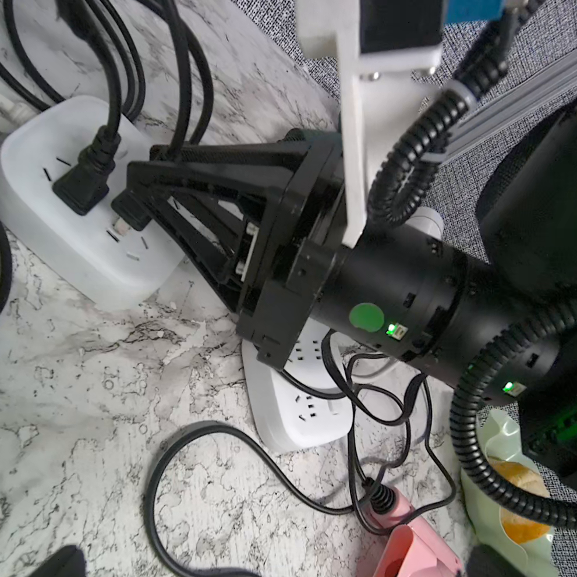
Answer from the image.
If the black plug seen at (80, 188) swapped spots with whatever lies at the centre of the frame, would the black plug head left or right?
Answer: right
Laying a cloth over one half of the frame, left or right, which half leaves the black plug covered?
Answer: left
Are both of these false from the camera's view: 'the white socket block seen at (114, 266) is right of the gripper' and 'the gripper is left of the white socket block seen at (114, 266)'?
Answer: yes
